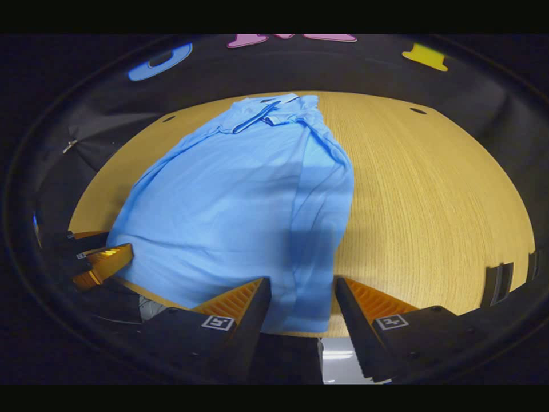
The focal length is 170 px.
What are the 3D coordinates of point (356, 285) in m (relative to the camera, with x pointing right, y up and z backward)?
(0.064, -0.073, -0.114)

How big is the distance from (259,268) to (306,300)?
0.06 m

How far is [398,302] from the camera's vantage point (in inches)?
2.85

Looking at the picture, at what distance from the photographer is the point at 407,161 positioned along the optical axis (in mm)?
198

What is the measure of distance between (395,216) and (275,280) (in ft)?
0.49

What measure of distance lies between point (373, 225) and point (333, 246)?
52mm

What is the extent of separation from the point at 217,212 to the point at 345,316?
18.0cm

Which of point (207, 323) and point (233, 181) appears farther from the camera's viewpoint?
point (233, 181)

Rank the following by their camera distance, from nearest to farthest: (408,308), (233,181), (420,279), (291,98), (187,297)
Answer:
(408,308), (420,279), (187,297), (233,181), (291,98)

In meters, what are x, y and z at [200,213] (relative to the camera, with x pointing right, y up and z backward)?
(-0.093, -0.009, -0.201)

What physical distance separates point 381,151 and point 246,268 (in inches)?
10.26

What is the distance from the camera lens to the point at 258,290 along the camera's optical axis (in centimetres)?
12.2

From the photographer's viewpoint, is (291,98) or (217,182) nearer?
(217,182)

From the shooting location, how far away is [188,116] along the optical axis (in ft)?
1.55

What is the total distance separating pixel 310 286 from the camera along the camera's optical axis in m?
0.14

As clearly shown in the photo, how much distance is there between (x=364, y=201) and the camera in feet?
0.57

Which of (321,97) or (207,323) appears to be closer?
(207,323)

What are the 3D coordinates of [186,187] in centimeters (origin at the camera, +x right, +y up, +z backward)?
(-13.4, 3.3, -23.2)

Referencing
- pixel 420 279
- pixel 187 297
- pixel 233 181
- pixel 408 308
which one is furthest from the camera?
pixel 233 181

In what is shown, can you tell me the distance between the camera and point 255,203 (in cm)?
19.7

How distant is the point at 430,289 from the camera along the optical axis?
0.10 m

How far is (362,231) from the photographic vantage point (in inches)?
6.17

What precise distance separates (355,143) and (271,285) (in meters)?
0.25
